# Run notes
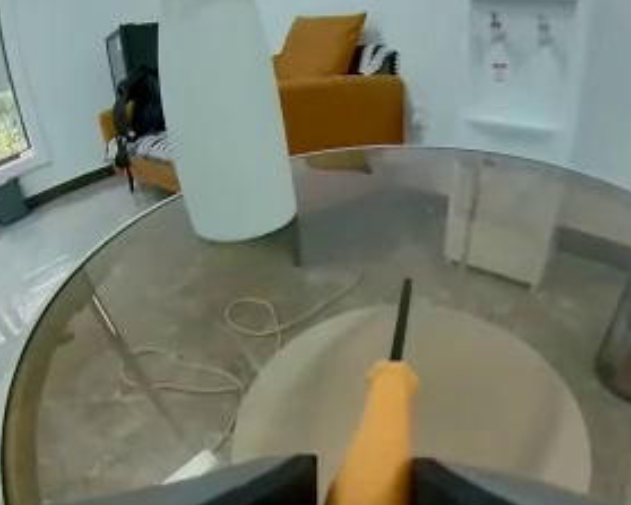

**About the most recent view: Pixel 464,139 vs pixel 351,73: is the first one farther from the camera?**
Nope

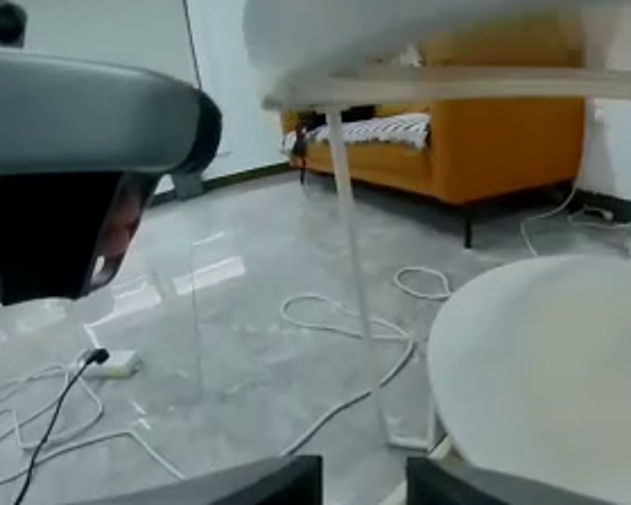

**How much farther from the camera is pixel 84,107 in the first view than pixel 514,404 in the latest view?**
2.317 m

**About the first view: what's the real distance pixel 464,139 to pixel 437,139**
~0.421 m

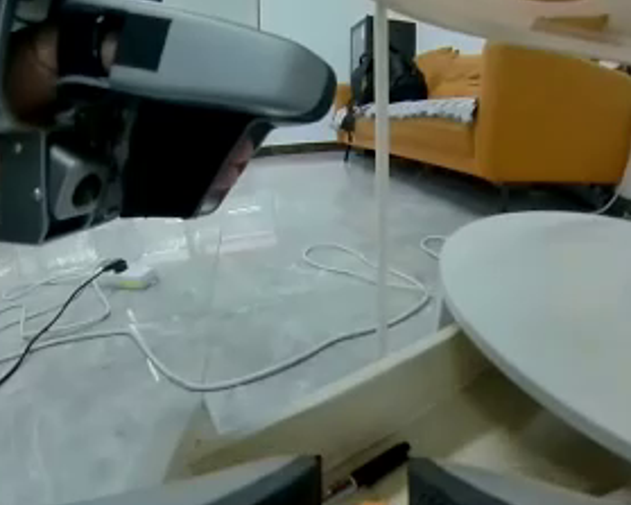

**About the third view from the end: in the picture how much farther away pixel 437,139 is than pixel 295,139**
~0.229 m

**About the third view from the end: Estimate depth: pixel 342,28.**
~1.194 m

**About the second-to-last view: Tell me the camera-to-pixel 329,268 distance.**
~1.053 m

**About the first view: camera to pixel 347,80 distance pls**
~1.052 m

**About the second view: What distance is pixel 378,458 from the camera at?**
~0.417 m

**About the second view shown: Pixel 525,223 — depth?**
~1.112 m

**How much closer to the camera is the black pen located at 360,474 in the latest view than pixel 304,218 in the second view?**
1.452 m

